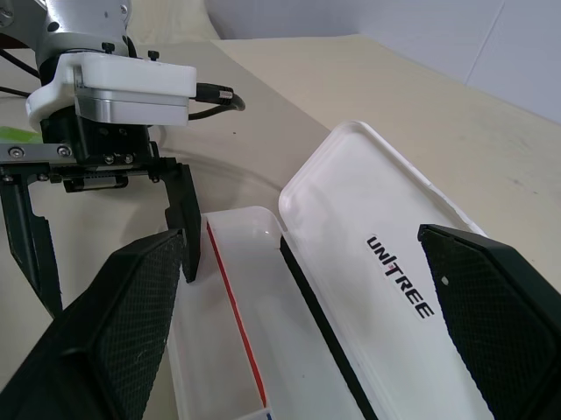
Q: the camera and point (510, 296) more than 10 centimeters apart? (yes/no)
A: no
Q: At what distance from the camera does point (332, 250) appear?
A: It's 23.8 centimeters away.
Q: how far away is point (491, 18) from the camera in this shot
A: 55.5 centimeters or so.
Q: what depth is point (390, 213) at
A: It's 20.9 centimeters away.
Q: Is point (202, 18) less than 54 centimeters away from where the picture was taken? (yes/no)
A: no
